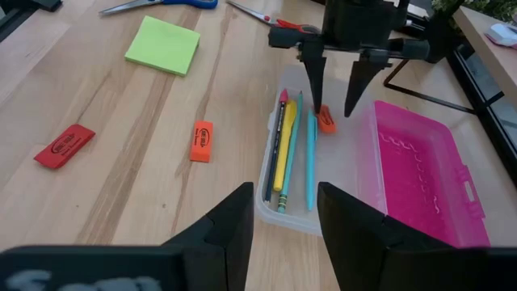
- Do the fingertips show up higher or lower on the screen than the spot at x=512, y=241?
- In the picture, the fingertips appear higher than the spot at x=512, y=241.
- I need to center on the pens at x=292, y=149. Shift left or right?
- Right, that's it.
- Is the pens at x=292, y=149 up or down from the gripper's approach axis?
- It's down in the gripper's frame.
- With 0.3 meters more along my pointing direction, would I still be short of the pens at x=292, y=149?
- nope
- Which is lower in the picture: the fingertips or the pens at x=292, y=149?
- In the picture, the fingertips appear lower than the pens at x=292, y=149.
